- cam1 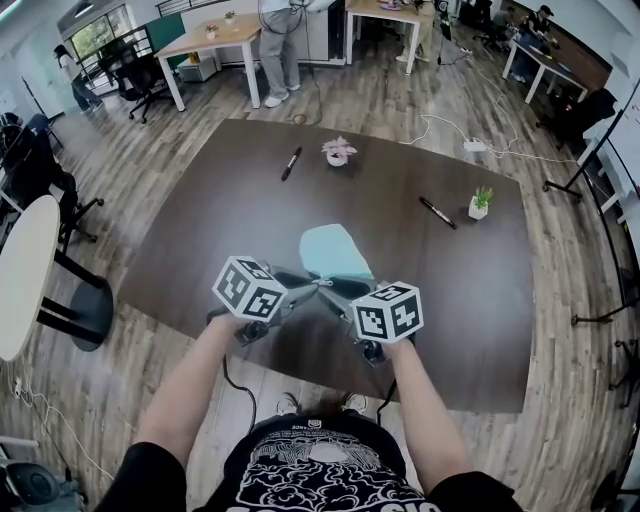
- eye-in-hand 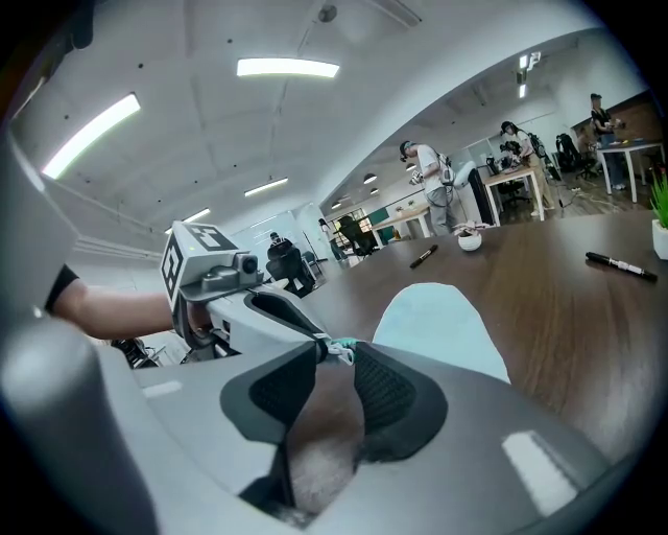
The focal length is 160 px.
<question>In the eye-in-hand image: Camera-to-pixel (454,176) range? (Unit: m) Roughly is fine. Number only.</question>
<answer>1.4</answer>
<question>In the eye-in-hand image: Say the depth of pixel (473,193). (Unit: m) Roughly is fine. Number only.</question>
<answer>1.7</answer>
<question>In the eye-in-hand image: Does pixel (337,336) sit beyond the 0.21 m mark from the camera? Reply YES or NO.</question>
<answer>YES</answer>
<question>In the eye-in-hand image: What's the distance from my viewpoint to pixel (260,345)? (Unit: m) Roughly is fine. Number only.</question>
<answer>0.1</answer>
